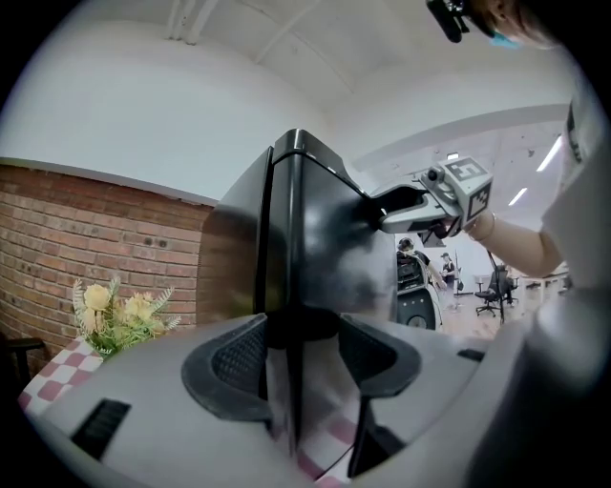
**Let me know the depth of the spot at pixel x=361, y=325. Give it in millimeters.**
85 millimeters

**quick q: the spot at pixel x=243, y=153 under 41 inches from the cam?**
yep

